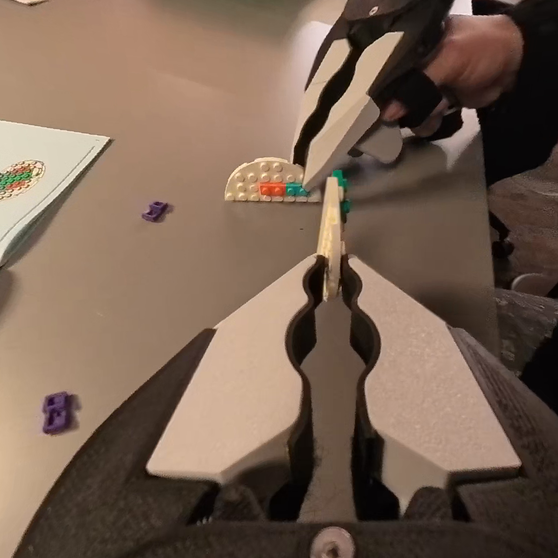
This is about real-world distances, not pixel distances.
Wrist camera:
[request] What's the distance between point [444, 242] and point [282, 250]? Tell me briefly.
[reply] 105mm or so.
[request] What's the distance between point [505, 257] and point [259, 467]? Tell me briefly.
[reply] 1340mm or so.
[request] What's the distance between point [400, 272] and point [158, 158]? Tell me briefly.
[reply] 192mm or so.
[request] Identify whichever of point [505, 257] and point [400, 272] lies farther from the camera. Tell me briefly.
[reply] Farther: point [505, 257]
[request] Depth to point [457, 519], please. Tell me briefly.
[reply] Depth: 55mm.
